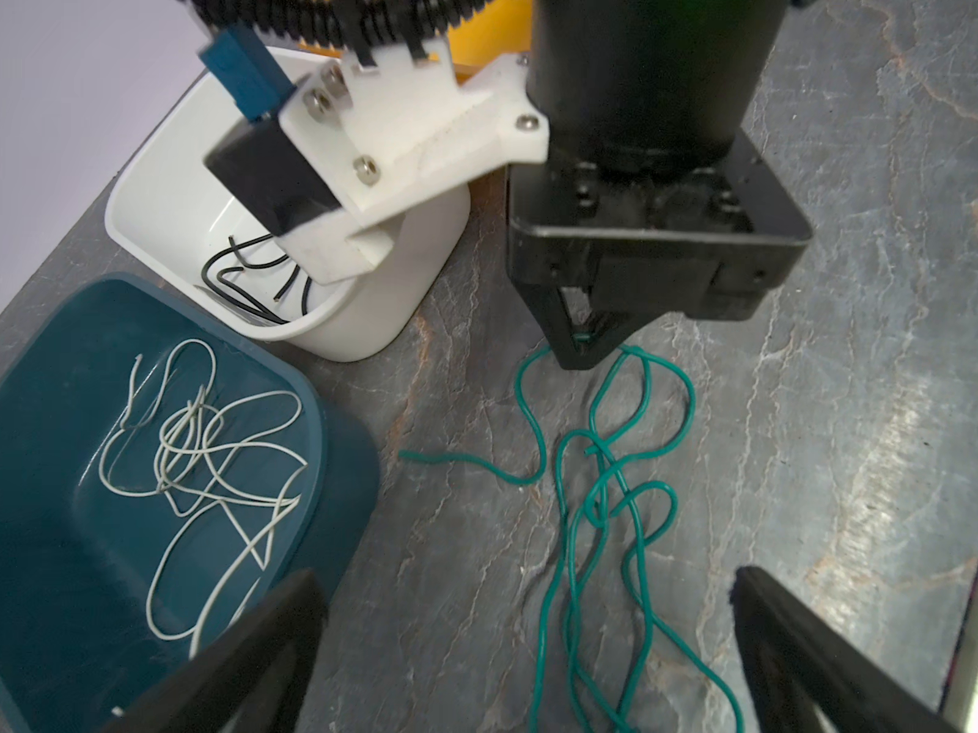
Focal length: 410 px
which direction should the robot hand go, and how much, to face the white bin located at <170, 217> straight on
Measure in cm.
The move is 26.0 cm to the left and 3.9 cm up.

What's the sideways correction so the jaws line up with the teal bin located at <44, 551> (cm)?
It comes to 27.7 cm to the left.

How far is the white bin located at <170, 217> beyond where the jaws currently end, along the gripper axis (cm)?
Approx. 26.7 cm.

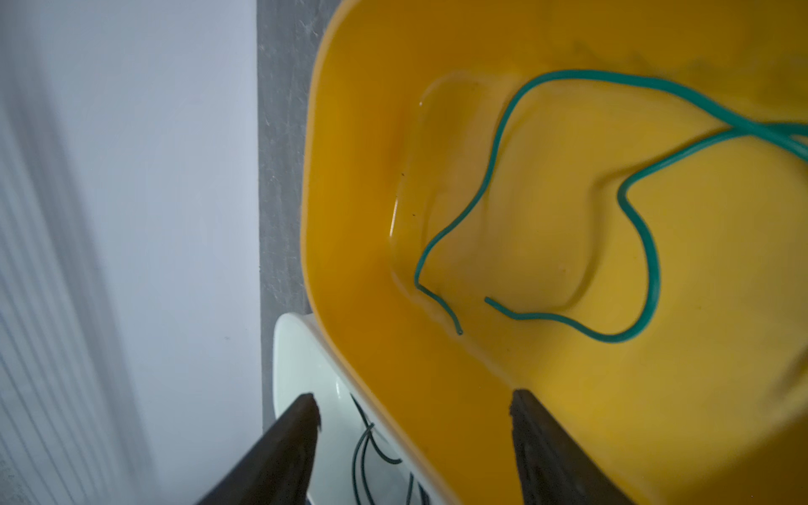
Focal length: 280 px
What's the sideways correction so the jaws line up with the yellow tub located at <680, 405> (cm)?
It comes to 10.6 cm to the right.

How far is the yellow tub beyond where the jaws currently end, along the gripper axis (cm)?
Approx. 1.0 cm.

